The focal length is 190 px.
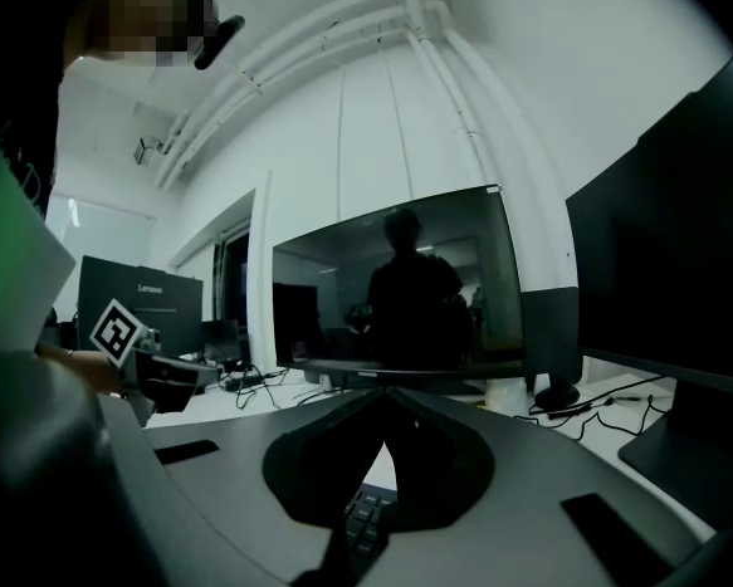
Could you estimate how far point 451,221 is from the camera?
326 mm

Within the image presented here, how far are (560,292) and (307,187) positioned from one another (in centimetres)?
102.3

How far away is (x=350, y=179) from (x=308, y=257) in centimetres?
46.7

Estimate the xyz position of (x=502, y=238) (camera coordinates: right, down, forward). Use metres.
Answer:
(0.239, -0.100, 0.283)

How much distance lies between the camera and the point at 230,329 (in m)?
0.822

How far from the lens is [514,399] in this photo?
0.838 ft

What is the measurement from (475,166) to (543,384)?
60.3 cm

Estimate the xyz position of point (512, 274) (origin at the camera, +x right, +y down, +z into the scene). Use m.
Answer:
(0.250, -0.033, 0.273)

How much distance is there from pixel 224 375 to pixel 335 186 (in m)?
0.910

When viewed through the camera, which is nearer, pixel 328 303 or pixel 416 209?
pixel 416 209

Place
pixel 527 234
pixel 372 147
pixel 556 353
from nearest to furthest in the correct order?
pixel 556 353
pixel 527 234
pixel 372 147

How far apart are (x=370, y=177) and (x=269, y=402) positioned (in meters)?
0.860

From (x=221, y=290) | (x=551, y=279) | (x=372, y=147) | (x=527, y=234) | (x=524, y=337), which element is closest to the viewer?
(x=524, y=337)

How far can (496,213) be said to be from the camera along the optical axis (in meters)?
0.288

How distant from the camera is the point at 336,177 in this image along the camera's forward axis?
766mm

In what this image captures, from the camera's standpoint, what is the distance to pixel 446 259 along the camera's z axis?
32.8 cm

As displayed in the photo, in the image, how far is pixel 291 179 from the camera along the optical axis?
2.924 feet

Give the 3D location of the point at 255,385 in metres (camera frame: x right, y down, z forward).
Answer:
(-0.412, 0.334, 0.617)

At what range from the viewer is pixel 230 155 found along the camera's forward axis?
1310 mm

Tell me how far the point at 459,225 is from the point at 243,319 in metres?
1.479

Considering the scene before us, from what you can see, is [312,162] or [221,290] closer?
[312,162]

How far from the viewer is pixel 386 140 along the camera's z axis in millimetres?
682

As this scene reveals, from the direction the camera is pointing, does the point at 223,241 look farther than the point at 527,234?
Yes
